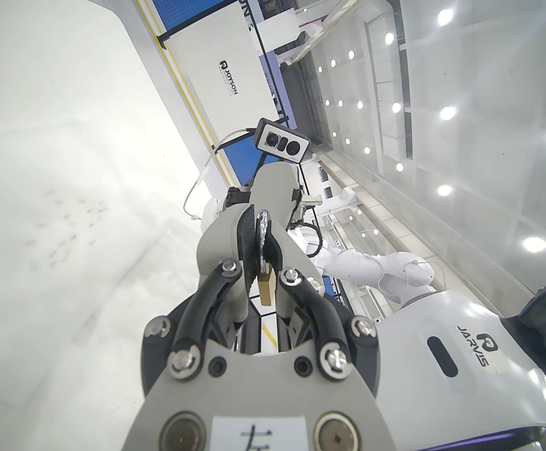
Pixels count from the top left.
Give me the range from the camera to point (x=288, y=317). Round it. 9 cm
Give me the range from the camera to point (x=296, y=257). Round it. 10 cm
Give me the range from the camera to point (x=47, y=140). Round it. 22 cm
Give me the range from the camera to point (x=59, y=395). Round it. 17 cm
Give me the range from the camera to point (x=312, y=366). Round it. 6 cm
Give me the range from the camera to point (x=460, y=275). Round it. 442 cm
